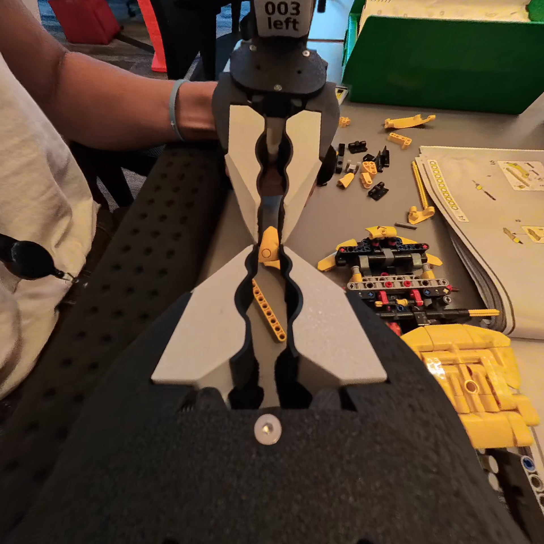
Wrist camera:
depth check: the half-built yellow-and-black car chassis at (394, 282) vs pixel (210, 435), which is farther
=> The half-built yellow-and-black car chassis at (394, 282)
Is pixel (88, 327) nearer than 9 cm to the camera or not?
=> Nope
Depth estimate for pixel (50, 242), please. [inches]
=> 9.4 in
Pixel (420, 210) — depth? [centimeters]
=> 27.1 cm
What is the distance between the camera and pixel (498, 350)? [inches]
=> 5.3 in
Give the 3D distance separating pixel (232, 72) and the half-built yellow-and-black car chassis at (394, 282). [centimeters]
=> 20.8 cm
